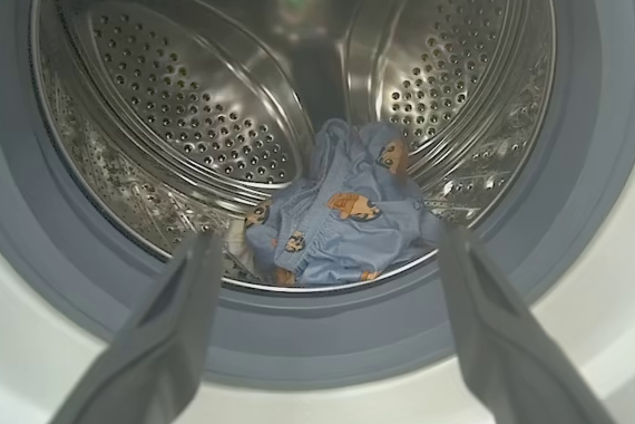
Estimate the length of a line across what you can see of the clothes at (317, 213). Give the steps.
Real span: about 14.8 cm
Opposite edges: (244, 244), (407, 176)
Apparent span = sqrt((407 - 244)^2 + (244 - 176)^2) = 177 px
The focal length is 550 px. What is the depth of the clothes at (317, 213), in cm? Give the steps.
Depth = focal length * real span / apparent span = 550 * 14.8 / 177 = 46.0 cm
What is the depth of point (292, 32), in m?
0.562
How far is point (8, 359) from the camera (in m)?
0.289
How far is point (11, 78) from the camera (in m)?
0.247
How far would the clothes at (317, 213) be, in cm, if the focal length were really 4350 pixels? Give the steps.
Depth = focal length * real span / apparent span = 4350 * 14.8 / 177 = 363.7 cm
